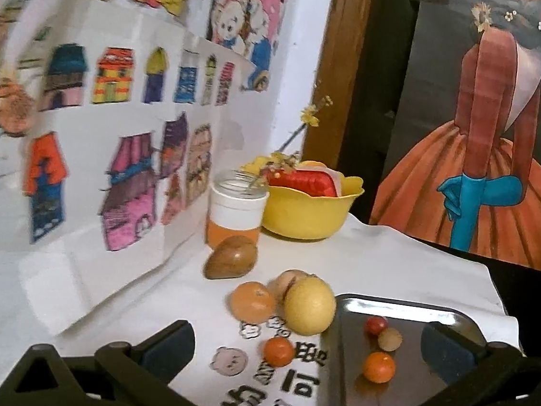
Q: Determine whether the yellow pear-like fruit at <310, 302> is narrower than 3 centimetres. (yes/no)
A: No
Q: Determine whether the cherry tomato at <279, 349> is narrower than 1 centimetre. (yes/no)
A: No
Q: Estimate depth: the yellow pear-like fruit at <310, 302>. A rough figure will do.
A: 37 centimetres
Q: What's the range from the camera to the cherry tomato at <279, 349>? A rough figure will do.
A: 32 centimetres
